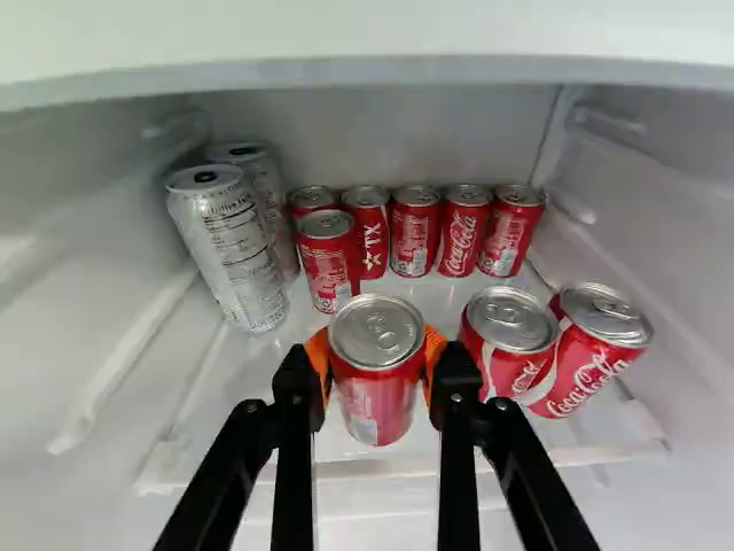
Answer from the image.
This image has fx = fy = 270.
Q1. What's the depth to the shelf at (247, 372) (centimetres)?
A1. The camera is 27.4 centimetres from the shelf at (247, 372).

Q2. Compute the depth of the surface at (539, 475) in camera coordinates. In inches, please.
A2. It's roughly 3.7 inches from the lens.

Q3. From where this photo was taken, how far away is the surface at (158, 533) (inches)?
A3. Roughly 7.9 inches from the viewpoint.

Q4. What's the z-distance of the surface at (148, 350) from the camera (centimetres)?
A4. About 19.9 centimetres from the camera.

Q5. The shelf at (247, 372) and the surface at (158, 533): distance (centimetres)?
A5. It comes to 13.0 centimetres.

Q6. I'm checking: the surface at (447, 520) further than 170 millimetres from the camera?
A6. No.

